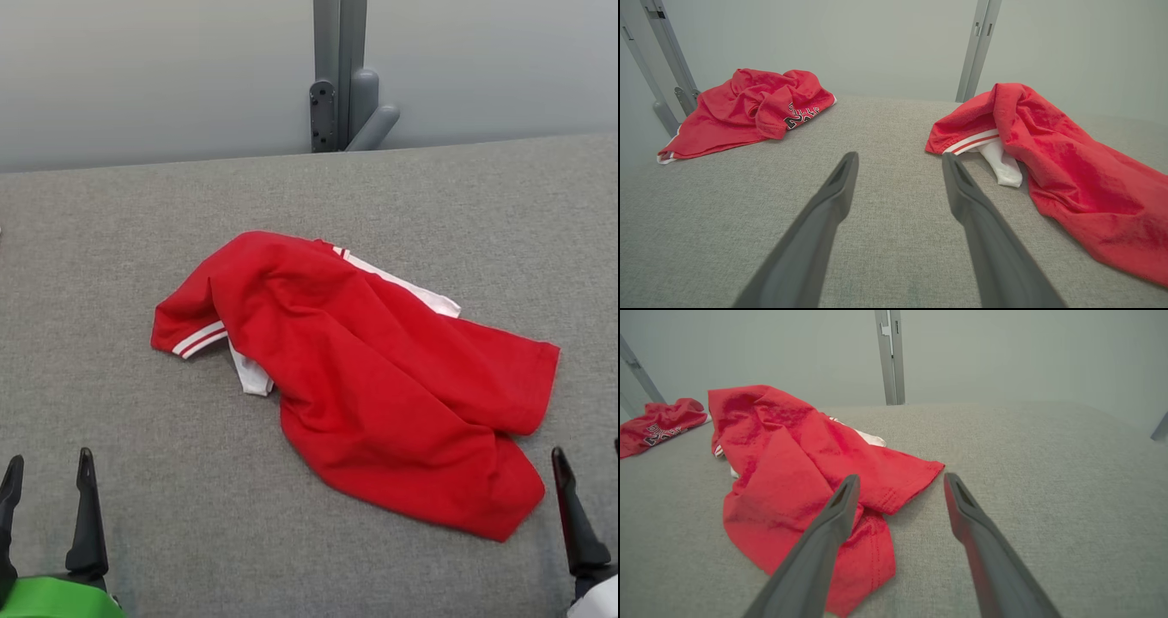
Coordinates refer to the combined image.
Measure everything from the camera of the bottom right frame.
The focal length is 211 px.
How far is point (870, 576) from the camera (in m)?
0.152
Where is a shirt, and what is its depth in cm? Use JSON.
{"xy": [791, 472], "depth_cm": 19.7}
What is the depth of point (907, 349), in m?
0.678
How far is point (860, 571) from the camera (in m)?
0.152
